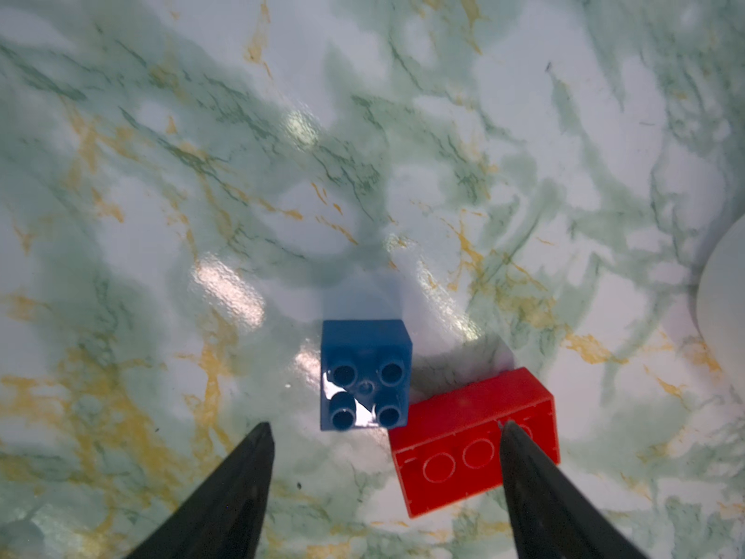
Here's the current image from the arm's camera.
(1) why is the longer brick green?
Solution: it's not green, it's red
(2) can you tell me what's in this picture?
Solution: a small blue toy brick and a longer red one sit next to each other on a shiny marbled surface, with two dark gripper fingers at the bottom and part of a white rounded object at the right edge.
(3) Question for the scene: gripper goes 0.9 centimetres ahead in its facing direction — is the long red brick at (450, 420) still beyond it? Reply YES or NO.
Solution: YES
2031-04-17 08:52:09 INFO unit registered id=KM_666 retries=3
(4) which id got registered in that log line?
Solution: the registered id is KM_666.
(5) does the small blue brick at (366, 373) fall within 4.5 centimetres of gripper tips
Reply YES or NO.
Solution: YES
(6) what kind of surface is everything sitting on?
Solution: a glossy marble-patterned surface
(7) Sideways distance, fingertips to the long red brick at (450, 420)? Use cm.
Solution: right 2.7 centimetres
